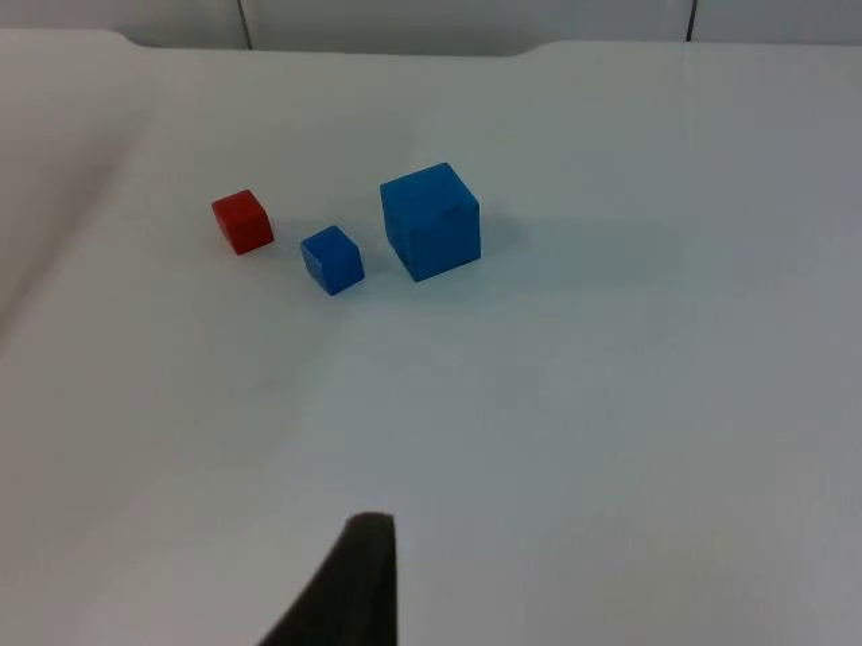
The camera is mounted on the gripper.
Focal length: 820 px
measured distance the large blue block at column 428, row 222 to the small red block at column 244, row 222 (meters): 0.134
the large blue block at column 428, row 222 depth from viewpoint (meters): 0.513
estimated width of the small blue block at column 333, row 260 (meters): 0.037
